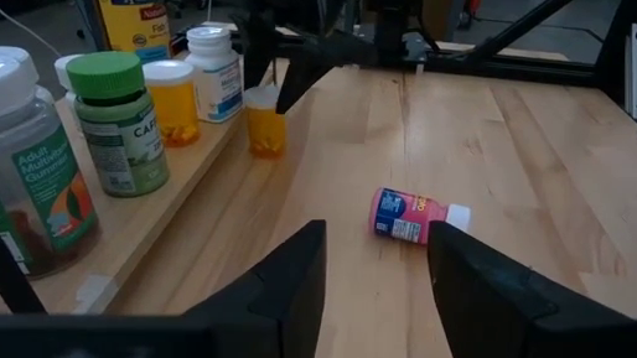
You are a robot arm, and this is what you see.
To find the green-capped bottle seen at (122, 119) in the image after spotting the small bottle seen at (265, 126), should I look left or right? Left
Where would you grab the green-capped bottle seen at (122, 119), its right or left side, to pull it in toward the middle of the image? Right
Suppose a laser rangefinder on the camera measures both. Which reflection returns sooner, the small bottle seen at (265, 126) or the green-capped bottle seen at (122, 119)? The green-capped bottle
